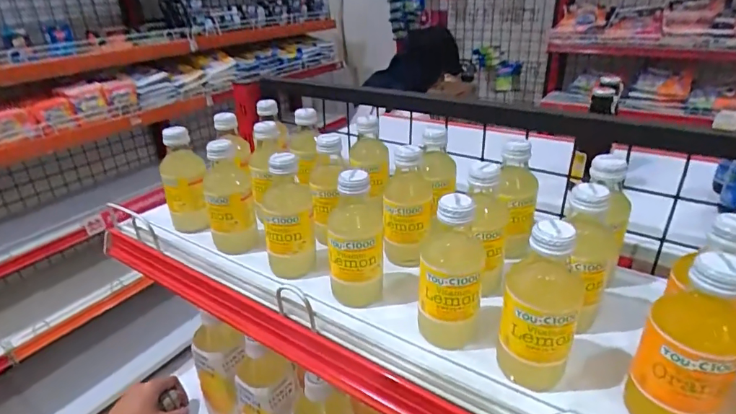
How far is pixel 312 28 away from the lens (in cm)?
209.6

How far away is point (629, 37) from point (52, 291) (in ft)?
7.410

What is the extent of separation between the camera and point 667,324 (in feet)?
0.884

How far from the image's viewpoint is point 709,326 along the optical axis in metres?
0.255

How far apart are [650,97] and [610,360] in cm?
163.7

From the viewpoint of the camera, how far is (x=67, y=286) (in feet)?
5.037

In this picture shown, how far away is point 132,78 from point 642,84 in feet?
5.921

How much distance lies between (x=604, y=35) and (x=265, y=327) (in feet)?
5.726

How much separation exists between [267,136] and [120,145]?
1.518 meters

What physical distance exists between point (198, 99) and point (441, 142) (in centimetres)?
131.4

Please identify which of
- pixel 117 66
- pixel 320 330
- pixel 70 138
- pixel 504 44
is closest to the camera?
pixel 320 330

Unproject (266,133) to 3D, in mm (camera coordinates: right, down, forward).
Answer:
(-122, -89, 527)

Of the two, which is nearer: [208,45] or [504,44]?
[208,45]

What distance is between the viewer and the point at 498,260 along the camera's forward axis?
40.8cm

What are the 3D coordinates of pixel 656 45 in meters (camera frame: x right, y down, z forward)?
(0.984, -0.551, 1.496)

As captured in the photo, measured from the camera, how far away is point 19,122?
116.5 cm

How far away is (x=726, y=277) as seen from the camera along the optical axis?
245mm

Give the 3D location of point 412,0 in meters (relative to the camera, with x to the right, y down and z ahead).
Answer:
(0.212, -0.990, 2.098)

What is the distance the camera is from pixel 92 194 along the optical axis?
1.633 metres

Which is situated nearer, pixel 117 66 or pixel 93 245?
pixel 117 66

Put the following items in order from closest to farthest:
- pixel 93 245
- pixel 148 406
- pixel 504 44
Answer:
pixel 148 406 → pixel 93 245 → pixel 504 44

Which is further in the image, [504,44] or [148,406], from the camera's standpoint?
[504,44]

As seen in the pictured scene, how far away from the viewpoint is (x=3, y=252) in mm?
1242
